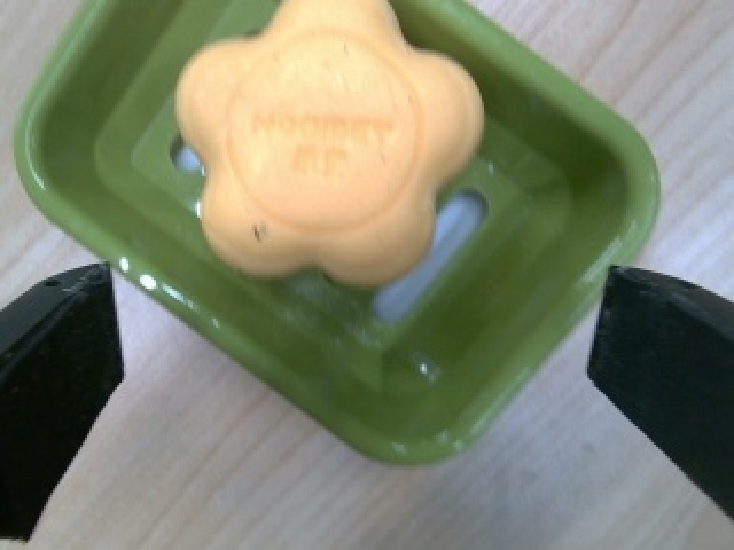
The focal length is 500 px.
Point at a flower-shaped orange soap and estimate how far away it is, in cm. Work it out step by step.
Location: (331, 118)
Opposite edges: (189, 143), (475, 143)
Apparent span = 475 − 189 = 286 px
Actual span ≈ 5.7 cm
Depth = focal length × actual span ÷ apparent span = 500 × 5.7 ÷ 286 = 10.0 cm
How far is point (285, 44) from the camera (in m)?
0.094
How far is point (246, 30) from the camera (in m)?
0.127
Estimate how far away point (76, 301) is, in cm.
7.7
